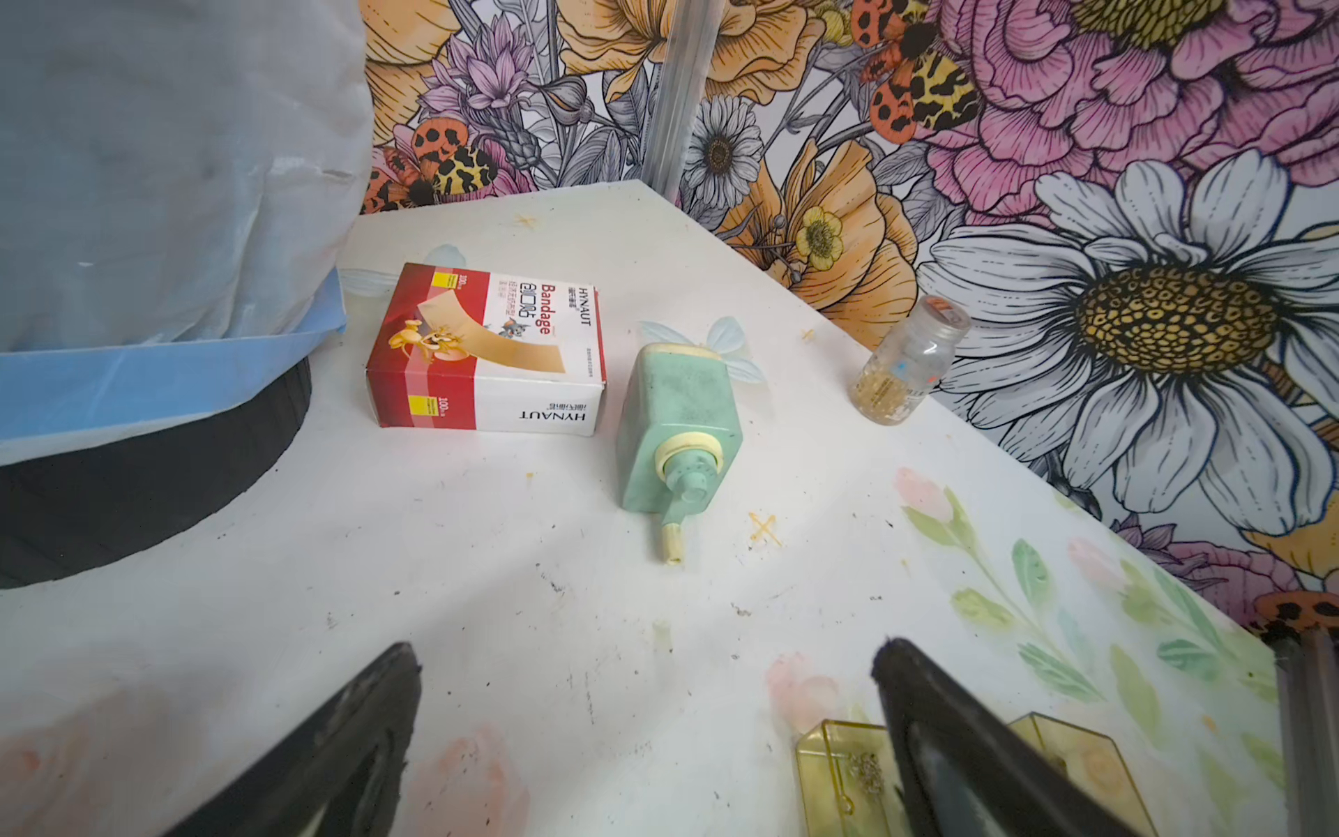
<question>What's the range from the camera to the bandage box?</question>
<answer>28.3 cm</answer>
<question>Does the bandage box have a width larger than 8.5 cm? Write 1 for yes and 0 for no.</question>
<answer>1</answer>
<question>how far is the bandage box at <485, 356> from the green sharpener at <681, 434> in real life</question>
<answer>13.0 cm</answer>
